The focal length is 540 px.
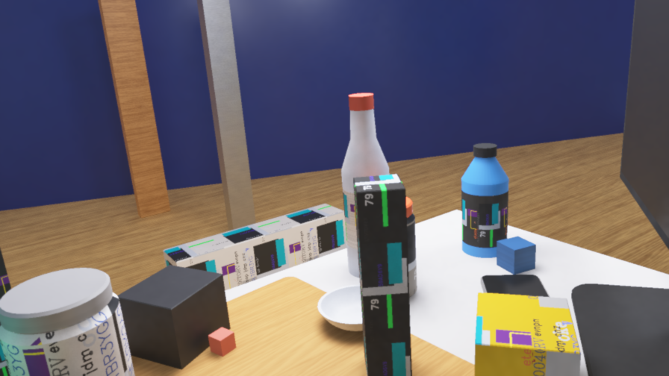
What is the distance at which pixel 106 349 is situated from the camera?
1.200ft

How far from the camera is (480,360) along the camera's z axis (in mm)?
433

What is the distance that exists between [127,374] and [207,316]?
16.7 centimetres

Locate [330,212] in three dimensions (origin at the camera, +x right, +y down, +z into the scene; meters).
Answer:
(-0.016, 0.093, 2.055)

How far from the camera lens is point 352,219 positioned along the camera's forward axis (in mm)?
672

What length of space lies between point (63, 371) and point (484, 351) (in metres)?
0.308

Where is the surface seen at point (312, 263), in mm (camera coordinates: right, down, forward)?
(-31, 105, 744)

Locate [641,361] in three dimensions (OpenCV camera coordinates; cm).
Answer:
(27.1, 15.4, 47.4)

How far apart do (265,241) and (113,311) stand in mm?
1513

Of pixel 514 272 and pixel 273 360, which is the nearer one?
pixel 273 360

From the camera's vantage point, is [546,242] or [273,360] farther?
[546,242]

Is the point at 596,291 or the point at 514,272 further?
the point at 514,272

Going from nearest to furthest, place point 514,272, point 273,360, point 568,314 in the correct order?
1. point 568,314
2. point 273,360
3. point 514,272

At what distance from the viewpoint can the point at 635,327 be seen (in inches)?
20.64

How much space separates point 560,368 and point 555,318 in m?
0.051

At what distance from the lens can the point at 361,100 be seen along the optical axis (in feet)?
2.085

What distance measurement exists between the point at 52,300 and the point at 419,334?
351 millimetres

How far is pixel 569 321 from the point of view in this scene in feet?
1.478

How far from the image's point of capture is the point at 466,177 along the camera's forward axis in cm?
71.2

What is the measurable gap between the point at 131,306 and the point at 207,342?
0.085m

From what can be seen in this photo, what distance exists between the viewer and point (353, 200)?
0.662m

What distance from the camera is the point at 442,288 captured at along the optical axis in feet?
2.131

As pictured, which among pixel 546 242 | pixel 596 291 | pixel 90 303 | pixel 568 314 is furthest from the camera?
pixel 546 242
